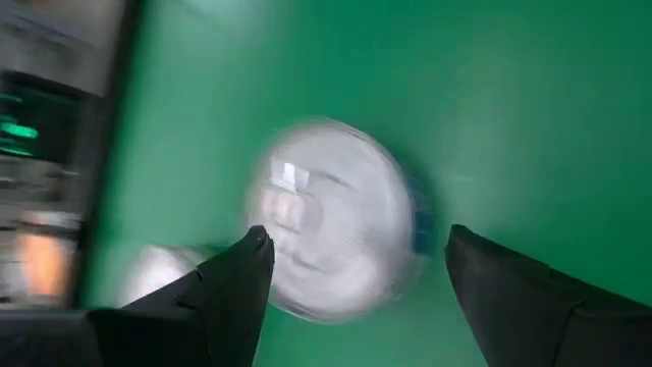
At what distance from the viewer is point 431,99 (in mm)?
157

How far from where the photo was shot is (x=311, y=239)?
15.3 cm

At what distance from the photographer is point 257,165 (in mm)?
213

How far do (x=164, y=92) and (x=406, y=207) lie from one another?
0.240 m

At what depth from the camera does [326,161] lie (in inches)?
6.07

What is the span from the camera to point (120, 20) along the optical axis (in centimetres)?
31.9

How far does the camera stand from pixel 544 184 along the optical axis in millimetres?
129

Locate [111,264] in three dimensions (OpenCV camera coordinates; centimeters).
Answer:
(-19.5, 7.0, 29.3)

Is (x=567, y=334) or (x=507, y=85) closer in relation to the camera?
(x=567, y=334)

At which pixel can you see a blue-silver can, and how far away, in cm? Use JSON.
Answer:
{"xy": [331, 233], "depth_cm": 14.8}

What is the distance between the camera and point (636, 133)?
0.381 feet

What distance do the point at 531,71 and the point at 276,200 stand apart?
126 millimetres

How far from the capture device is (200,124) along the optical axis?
248 mm

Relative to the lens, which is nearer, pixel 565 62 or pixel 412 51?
pixel 565 62

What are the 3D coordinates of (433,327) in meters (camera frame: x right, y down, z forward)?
(0.046, 0.063, 0.146)

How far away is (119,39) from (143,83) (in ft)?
0.210

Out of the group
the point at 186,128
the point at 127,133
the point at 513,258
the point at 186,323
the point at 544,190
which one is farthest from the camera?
the point at 127,133

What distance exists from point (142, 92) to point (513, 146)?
0.304m
